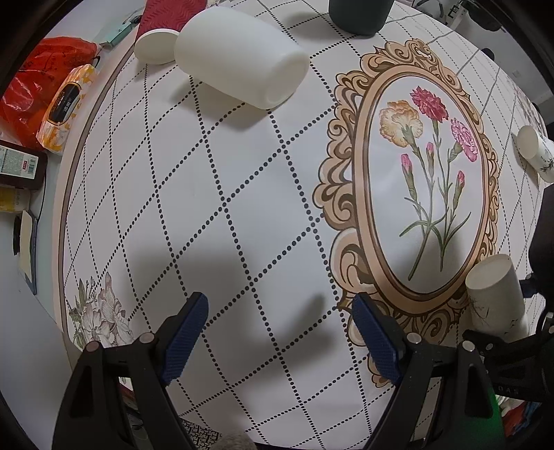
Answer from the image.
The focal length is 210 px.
Measure the spot at pixel <380, 136> to the spot at pixel <305, 186>, straight line. Measure in centimetres.
It's about 7.9 centimeters.
Distance of the spot at pixel <330, 117> from the lens, in centimetres?
The depth is 15.1 centimeters.
How much distance separates the camera from the spot at pixel <389, 128>, in centimetres?
About 14.7 centimeters from the camera.
distance camera the spot at pixel <178, 306>
Measure in centimetres.
About 15.8 centimeters.
If you stretched a string from the spot at pixel <178, 306> straight to the spot at pixel <389, 128>, how long would it be, in centimetres?
Straight line: 23.5 centimeters.
